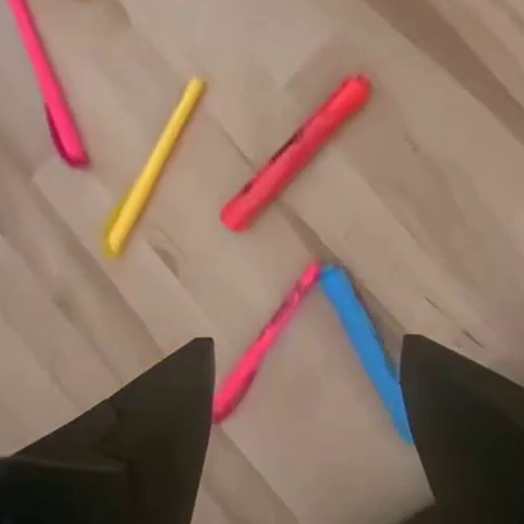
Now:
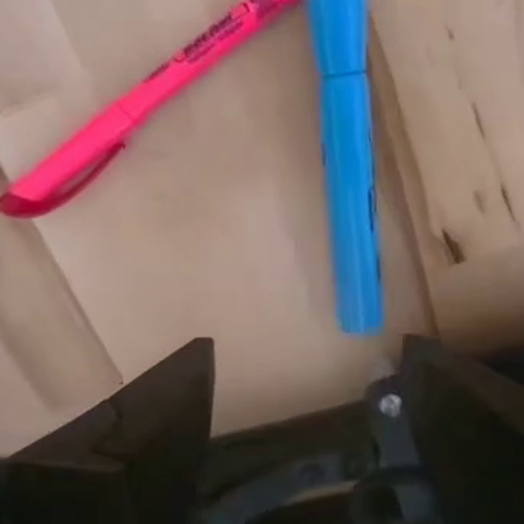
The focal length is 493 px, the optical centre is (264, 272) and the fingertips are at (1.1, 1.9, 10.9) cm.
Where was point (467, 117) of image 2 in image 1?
[425, 303]
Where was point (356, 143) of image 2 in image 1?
[366, 337]
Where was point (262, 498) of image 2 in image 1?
out of view
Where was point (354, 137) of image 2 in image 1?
[363, 335]
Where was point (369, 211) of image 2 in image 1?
[388, 368]
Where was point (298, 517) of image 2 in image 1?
out of view
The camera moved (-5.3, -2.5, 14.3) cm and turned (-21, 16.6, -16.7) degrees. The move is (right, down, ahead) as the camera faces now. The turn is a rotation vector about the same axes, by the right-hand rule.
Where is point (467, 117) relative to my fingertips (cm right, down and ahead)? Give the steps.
Same point in image 1: (425, 303)
Lens distortion: small
Without the rotation = (425, 303) rotated by (21, -16.6, 16.7) degrees = (291, 146)
Disparity in x = 291 - 467 = -176 px
Pixels from centre = 291 - 264 = 27 px
Depth = (focal length * move right - pixels from centre * move ahead) / disparity = (493 * (-5.3) - 27 * 14.3) / (-176) = (-2612.9 - 386.1) / (-176) = -2999 / (-176) = 17.0 cm
Right of the camera = (x - centre x) * depth / focal length = (467 - 264) * 17.0 / 493 = 7.0 cm
Down from the camera = (y - centre y) * depth / focal length = (117 - 272) * 17.0 / 493 = -5.3 cm
Offset = (right, down, depth) - fingertips = (7.0, -5.3, 17.0) - (1.1, 1.9, 10.9) = (5.9, -7.2, 6.1) cm
If I closed now, would that point be between the fingertips? no
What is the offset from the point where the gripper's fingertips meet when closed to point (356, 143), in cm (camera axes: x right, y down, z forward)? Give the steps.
Same point in image 1: (366, 337)
Lens distortion: small
Without the rotation = (366, 337) rotated by (21, -16.6, 16.7) degrees = (226, 161)
Disparity in x = 226 - 356 = -130 px
Pixels from centre = 226 - 264 = -38 px
Depth = (focal length * move right - pixels from centre * move ahead) / disparity = (493 * (-5.3) - (-38) * 14.3) / (-130) = (-2612.9 - (-543.4)) / (-130) = -2069.5 / (-130) = 15.9 cm
Right of the camera = (x - centre x) * depth / focal length = (356 - 264) * 15.9 / 493 = 3.0 cm
Down from the camera = (y - centre y) * depth / focal length = (143 - 272) * 15.9 / 493 = -4.2 cm
Offset = (right, down, depth) - fingertips = (3.0, -4.2, 15.9) - (1.1, 1.9, 10.9) = (1.9, -6.1, 5.0) cm
If I closed now, would that point be between the fingertips? no
